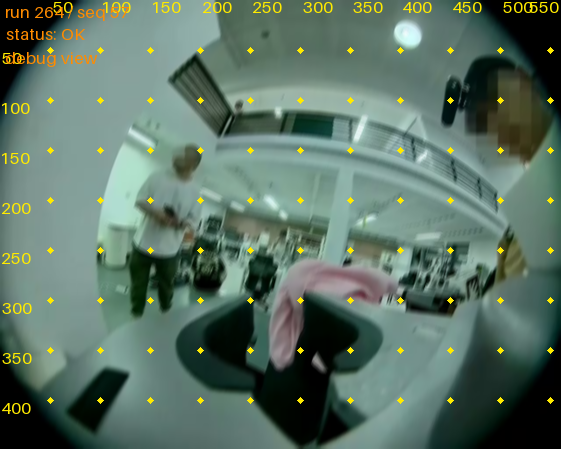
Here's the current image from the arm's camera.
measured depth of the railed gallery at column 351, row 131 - 211 cm
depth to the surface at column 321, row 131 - 228 cm
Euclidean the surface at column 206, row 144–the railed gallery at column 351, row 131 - 294 cm
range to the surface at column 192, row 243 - 365 cm
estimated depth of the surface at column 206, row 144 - 226 cm
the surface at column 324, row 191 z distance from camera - 349 cm
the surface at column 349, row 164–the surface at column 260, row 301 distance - 315 cm
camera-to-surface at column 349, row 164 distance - 190 cm
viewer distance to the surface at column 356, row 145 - 183 cm
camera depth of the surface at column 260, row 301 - 262 cm
